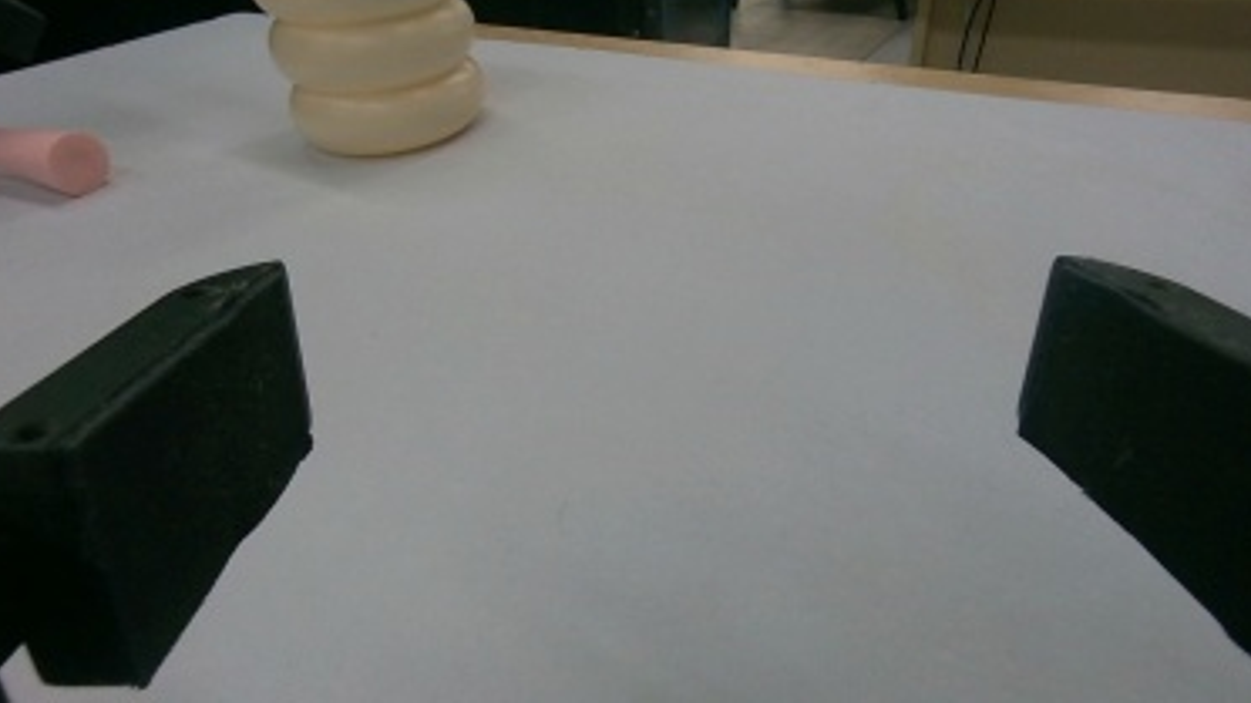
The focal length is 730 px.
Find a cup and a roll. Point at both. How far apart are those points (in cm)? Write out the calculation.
Cup: at (368, 35), depth ≈ 33.8 cm
Roll: at (28, 156), depth ≈ 34.9 cm
Difference across the image ≈ 17.6 cm
Depth difference = 34.9 - 33.8 = 1.1 cm
Straight-line distance = √(difference across the image² + depth difference²) = √(17.6² + 1.1²) = 17.6 cm
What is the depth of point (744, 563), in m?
0.16
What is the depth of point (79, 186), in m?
0.36
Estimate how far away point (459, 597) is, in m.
0.16
